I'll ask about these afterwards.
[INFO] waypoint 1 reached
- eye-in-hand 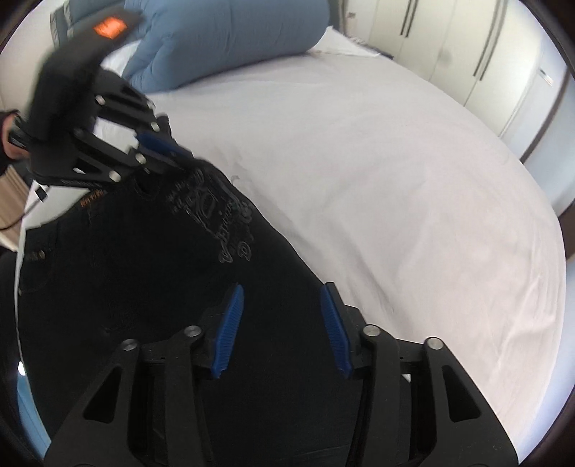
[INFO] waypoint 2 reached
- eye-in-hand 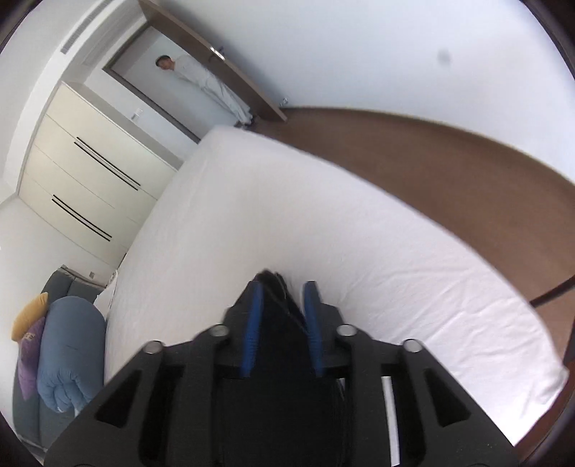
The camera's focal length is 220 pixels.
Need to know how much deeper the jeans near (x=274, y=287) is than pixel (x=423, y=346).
114 millimeters
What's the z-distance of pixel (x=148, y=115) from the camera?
2184 millimeters
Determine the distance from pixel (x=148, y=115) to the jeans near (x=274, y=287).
3130 millimeters
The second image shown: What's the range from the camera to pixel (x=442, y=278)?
99 millimeters
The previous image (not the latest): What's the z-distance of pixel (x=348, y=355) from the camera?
68 millimeters
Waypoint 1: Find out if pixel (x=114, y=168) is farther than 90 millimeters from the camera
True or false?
True
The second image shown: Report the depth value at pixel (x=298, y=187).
238 millimeters
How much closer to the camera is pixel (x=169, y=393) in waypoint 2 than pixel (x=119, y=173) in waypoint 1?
65 millimeters
